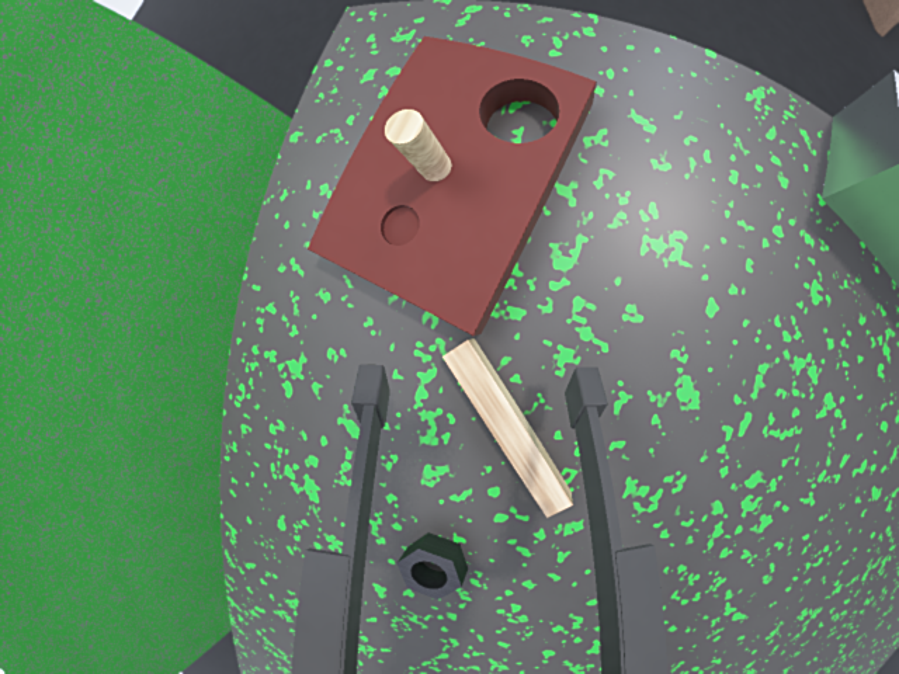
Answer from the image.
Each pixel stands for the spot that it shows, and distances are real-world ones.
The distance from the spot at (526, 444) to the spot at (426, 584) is 0.122 metres.
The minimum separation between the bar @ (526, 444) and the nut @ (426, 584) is 0.064 metres.
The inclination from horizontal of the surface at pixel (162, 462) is 90°.
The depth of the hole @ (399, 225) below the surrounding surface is 0.004 metres.
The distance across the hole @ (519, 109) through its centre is 0.043 metres.
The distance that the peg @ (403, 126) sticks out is 0.047 metres.
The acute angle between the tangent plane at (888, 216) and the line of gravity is 0°.
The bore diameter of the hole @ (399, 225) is 0.022 metres.
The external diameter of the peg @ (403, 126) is 0.017 metres.
